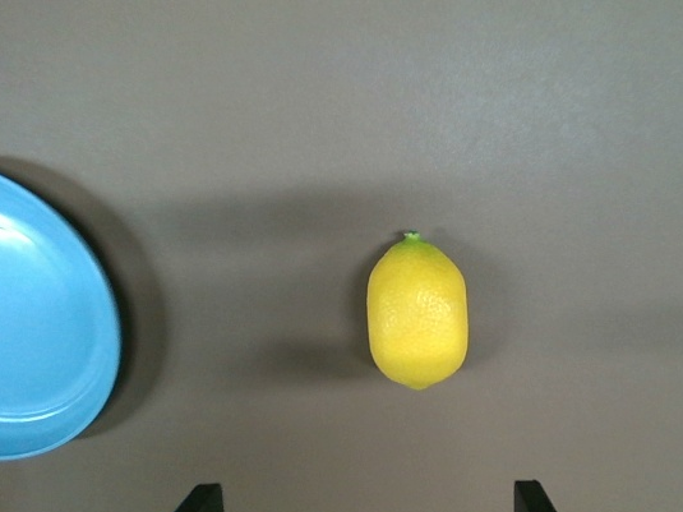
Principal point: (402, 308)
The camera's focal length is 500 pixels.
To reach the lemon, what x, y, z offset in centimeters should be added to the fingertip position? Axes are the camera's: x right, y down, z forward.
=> (1.9, -6.7, 10.1)
